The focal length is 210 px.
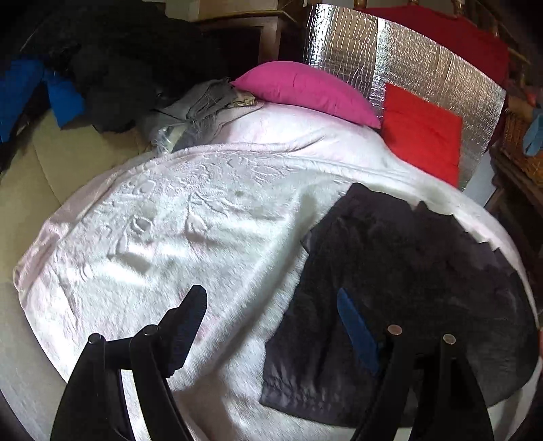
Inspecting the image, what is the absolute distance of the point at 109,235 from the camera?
0.252 m

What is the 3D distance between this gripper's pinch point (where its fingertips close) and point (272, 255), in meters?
0.109

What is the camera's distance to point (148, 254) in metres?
0.235

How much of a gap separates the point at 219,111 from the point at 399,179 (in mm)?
522

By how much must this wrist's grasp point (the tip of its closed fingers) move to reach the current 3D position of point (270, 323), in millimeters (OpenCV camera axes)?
(1, 52, 57)

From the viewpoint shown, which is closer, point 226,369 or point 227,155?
point 226,369

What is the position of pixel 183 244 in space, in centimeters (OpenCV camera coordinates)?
(-11.1, 1.4, 25.0)

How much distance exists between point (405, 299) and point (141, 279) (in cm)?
28.7

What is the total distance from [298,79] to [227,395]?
63.4cm

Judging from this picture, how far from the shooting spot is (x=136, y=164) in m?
0.397

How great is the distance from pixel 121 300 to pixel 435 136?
3.473ft

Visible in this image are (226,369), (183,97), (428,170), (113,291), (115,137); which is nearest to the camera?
(226,369)

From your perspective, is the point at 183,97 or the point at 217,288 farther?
the point at 183,97

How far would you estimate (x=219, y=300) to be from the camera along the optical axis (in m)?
0.203

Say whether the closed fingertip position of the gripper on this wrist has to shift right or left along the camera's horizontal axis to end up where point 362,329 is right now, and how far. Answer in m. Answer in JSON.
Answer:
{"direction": "right", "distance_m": 0.039}

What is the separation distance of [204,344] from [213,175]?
29.8 centimetres

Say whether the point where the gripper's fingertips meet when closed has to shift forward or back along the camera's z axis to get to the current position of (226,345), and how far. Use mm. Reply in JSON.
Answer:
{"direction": "forward", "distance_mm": 38}

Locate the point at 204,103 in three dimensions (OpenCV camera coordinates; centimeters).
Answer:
(-16.9, -33.1, 43.7)

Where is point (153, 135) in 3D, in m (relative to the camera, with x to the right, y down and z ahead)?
(-0.288, -0.240, 0.412)

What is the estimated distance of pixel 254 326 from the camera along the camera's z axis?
0.185 meters

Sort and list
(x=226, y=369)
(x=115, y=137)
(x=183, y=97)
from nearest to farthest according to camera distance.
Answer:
(x=226, y=369) → (x=115, y=137) → (x=183, y=97)

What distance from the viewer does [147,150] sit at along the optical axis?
0.436 m

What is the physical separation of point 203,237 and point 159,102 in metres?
0.377

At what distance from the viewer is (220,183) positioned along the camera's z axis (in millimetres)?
353

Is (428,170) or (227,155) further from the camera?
(428,170)

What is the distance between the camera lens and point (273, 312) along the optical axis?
0.197 m

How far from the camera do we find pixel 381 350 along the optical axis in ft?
0.200
